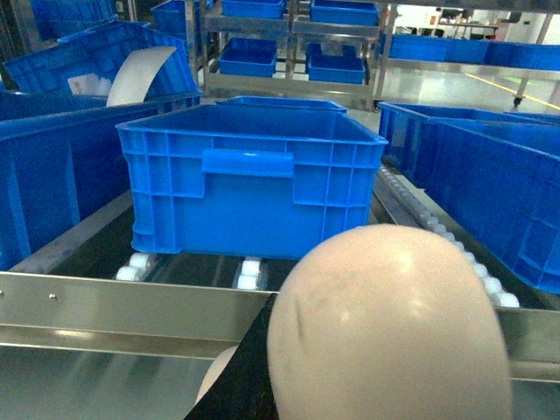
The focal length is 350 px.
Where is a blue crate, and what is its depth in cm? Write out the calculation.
Position in the image: (284, 185)
Endpoints: (131, 175), (372, 186)
Apparent span = sqrt((372 - 131)^2 + (186 - 175)^2) = 241 px
Actual span ≈ 29.2 cm
Distance = focal length * actual span / apparent span = 350 * 29.2 / 241 = 42.4 cm
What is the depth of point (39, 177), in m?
0.417
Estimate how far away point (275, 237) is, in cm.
45.5
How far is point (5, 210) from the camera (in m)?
0.380
